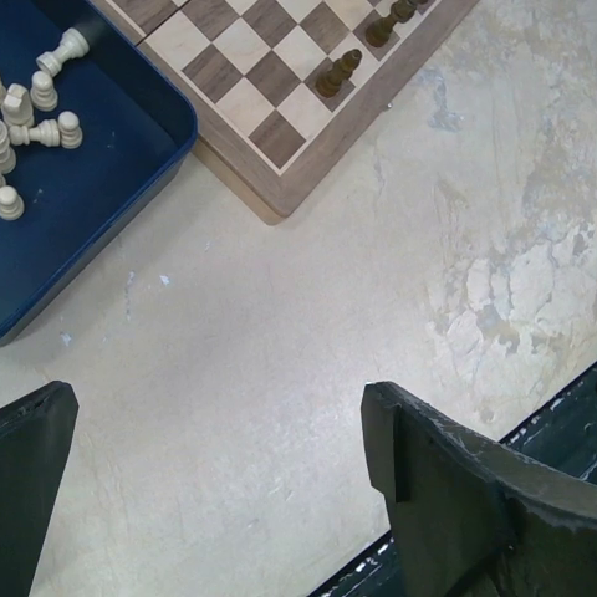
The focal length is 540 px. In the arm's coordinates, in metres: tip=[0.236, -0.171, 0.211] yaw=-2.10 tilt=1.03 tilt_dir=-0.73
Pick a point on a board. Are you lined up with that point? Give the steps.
Board: at (243, 52)
Spot straight below the gripper: (139, 394)
Gap right in the picture ~ 0.055 m
Gap up in the picture ~ 0.225 m
Picture right, in the arm's axes = (cos(yaw), sin(yaw)) = (cos(-2.10), sin(-2.10)) = (-0.505, -0.863)
Picture up, in the arm's axes = (-sin(yaw), cos(yaw)) = (0.863, -0.505)
Move = gap right * picture right + gap up * picture up = 0.055 * (-0.505, -0.863) + 0.225 * (0.863, -0.505) = (0.166, -0.161) m
Goal = tip + move = (0.236, -0.171) + (0.166, -0.161) = (0.402, -0.332) m
Distance to move = sqrt(0.166**2 + (-0.161)**2) = 0.231 m
Lined up (within 0.02 m)? 0.231 >= 0.02, so no
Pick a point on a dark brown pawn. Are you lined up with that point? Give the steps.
Dark brown pawn: at (331, 80)
Spot straight below the gripper: (139, 394)
Gap right in the picture ~ 0.114 m
Gap up in the picture ~ 0.209 m
Picture right, in the arm's axes = (cos(yaw), sin(yaw)) = (cos(-2.10), sin(-2.10)) = (-0.505, -0.863)
Picture up, in the arm's axes = (-sin(yaw), cos(yaw)) = (0.863, -0.505)
Move = gap right * picture right + gap up * picture up = 0.114 * (-0.505, -0.863) + 0.209 * (0.863, -0.505) = (0.123, -0.204) m
Goal = tip + move = (0.236, -0.171) + (0.123, -0.204) = (0.359, -0.375) m
Distance to move = sqrt(0.123**2 + (-0.204)**2) = 0.238 m
Lined up (within 0.02 m)? 0.238 >= 0.02, so no
